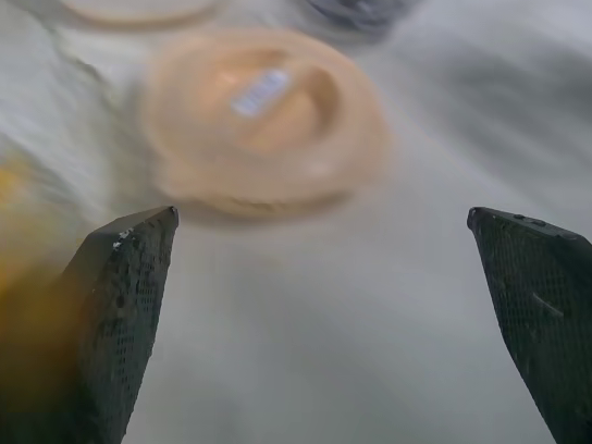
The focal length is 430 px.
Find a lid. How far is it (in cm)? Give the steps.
Position in the image: (259, 114)
Edges: (142, 119), (379, 111)
Size in pixels = √((379 - 142)² + (119 - 111)²) = 237 px
Actual size ≈ 12.9 cm
Distance = focal length × actual size / size in pixels = 430 × 12.9 / 237 = 23.4 cm
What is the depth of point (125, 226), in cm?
7.9
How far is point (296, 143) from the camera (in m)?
0.24
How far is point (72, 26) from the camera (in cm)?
28.8
